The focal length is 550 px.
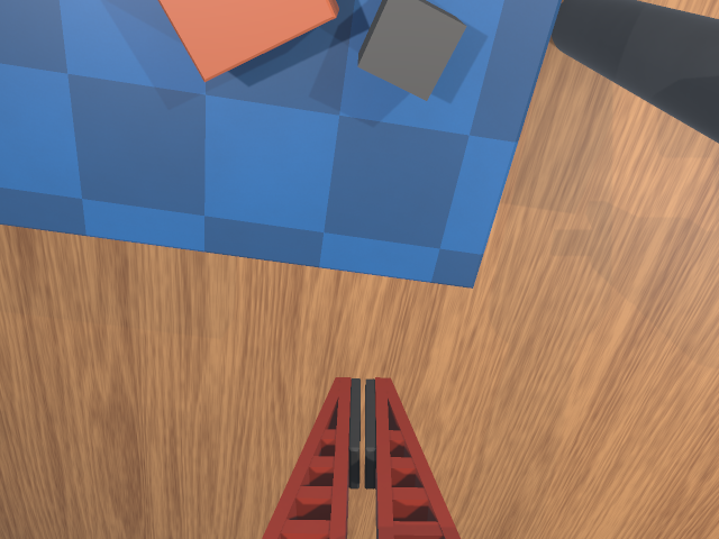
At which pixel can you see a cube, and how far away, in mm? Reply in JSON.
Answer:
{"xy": [410, 44], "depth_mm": 204}

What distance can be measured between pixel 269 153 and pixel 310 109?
2.9cm

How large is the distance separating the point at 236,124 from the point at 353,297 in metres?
0.831

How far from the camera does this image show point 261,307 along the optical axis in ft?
3.560

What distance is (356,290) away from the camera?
1063 millimetres

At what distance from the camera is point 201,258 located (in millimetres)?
1030

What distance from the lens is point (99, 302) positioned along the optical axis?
108.4 centimetres

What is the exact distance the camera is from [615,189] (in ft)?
3.120

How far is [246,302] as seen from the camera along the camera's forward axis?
3.544ft

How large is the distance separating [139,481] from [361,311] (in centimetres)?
74.7

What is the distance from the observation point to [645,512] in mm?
1397

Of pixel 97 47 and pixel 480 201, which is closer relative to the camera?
pixel 97 47

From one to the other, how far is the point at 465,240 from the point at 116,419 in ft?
3.923

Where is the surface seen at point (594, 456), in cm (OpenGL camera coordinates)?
(54.9, -43.6, -129.4)

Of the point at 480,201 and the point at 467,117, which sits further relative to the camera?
the point at 480,201

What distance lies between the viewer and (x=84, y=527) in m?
1.455

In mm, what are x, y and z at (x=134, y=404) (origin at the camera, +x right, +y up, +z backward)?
(-500, -300, -1225)
